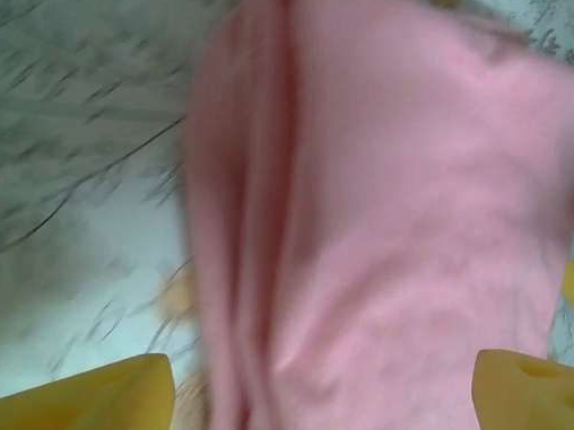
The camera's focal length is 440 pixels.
Depth of the spot at pixel [127, 248] from the viewer? In cm, please. Round it. Tell me briefly. Answer: 12 cm.
If I'm looking through this camera, how far away is the pink shirt at pixel [402, 233]? In cm, please. Round it. Answer in a sentence. Answer: Its depth is about 14 cm.
5 cm: is the spot at pixel [2, 326] farther than that from the camera? (yes/no) Answer: Yes
How far from the camera would you say the spot at pixel [255, 426] is? In cm, please. Round it. Answer in a sentence. Answer: I'd say 13 cm.
Give me the depth of the spot at pixel [159, 97]. In cm, please. Round it. Tell me briefly. Answer: Estimated at 12 cm.
How much deeper does the spot at pixel [425, 270] sit in the image than the spot at pixel [321, 318]? In cm, please. Round it. Tell me briefly. Answer: Close to 2 cm.
distance camera the spot at pixel [219, 200]
In cm, please. Round it. Tell me briefly. Answer: Close to 13 cm.
